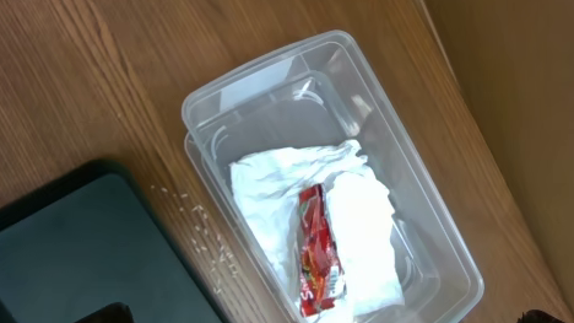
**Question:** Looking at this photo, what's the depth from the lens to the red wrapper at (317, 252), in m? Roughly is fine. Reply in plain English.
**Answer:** Looking through the camera, the red wrapper at (317, 252) is about 0.41 m away.

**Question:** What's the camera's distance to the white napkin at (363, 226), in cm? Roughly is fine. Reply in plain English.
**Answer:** From the viewpoint of this photo, the white napkin at (363, 226) is 45 cm away.

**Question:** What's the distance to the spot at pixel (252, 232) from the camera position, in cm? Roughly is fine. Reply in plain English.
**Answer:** The spot at pixel (252, 232) has a depth from the camera of 41 cm.

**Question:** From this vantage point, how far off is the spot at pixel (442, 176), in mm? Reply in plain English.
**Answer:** The spot at pixel (442, 176) has a depth from the camera of 517 mm.

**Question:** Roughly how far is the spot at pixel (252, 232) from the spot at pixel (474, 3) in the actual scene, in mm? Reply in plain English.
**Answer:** The direct distance between the spot at pixel (252, 232) and the spot at pixel (474, 3) works out to 391 mm.

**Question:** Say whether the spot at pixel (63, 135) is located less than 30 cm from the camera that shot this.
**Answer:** No.

